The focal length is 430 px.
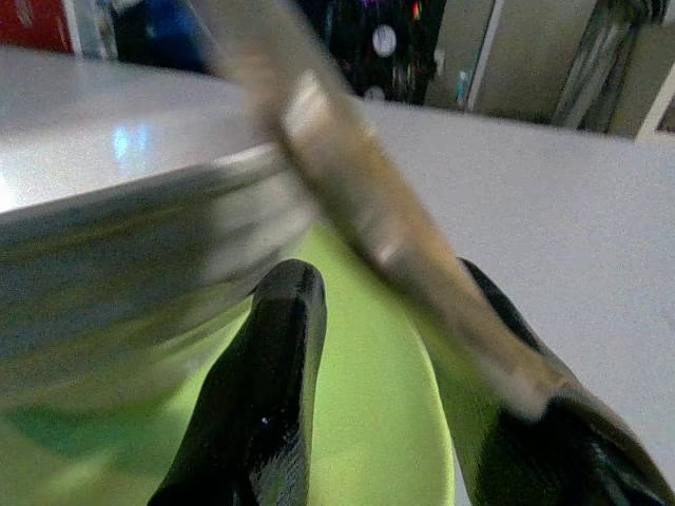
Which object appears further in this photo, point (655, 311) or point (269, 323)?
point (655, 311)

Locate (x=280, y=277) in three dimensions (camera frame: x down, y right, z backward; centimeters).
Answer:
(0.5, -1.2, -8.5)

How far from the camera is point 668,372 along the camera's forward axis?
18.9 centimetres

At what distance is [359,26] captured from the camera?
2.948ft

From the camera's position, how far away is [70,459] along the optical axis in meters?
0.11

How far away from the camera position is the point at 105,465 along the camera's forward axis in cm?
11.2

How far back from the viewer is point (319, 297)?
0.09m

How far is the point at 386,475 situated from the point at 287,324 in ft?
0.21

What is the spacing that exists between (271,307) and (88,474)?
0.08 m

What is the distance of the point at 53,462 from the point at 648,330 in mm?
253

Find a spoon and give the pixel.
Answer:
(368, 211)

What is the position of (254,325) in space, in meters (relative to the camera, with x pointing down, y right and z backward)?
(0.013, -0.014, -0.072)

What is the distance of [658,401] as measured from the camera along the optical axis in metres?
0.17

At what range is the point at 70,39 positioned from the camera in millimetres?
631

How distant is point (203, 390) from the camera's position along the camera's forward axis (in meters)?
0.07
